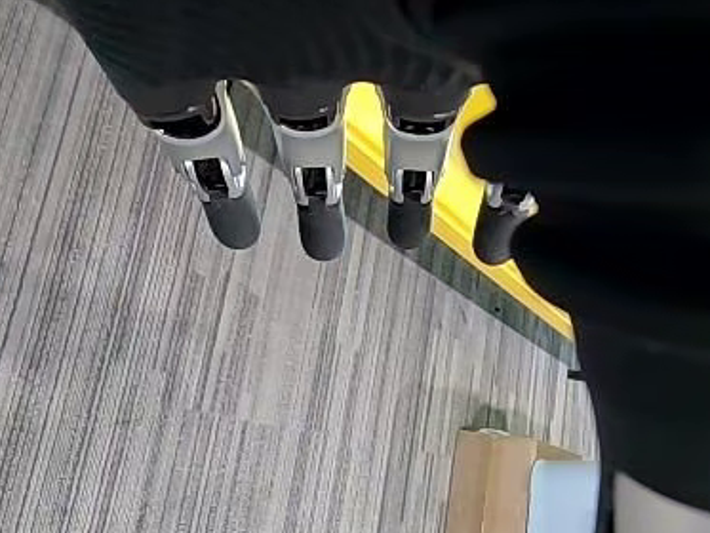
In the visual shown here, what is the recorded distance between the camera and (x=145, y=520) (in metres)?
0.608

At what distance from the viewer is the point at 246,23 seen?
0.080m

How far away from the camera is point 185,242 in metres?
0.691

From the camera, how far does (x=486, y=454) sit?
3.299ft

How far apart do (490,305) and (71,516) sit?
32.13 inches

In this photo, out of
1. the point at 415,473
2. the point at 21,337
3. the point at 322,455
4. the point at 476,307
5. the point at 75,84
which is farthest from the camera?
the point at 476,307

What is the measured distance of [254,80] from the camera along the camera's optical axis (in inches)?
3.65

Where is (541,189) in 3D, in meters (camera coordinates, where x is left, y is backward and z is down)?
(-0.019, -0.064, -0.008)

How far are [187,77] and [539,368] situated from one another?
127.3cm

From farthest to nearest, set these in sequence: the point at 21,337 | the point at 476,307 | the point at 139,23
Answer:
the point at 476,307 → the point at 21,337 → the point at 139,23

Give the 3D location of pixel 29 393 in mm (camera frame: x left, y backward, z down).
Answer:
(305, -549, 119)

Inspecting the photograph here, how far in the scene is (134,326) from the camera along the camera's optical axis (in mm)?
632

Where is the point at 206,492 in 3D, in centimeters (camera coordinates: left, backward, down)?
(17.5, -66.5, 26.3)

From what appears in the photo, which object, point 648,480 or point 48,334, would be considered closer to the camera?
point 648,480

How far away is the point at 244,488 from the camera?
2.309ft

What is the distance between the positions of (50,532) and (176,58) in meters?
0.594

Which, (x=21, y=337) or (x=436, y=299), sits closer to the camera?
(x=21, y=337)

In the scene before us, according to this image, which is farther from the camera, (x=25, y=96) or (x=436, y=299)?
(x=436, y=299)

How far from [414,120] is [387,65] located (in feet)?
0.179

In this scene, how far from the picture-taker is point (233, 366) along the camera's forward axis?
0.713 meters

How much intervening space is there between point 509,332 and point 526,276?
1.156m

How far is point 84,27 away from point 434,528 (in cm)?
101.1

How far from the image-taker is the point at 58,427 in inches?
22.10
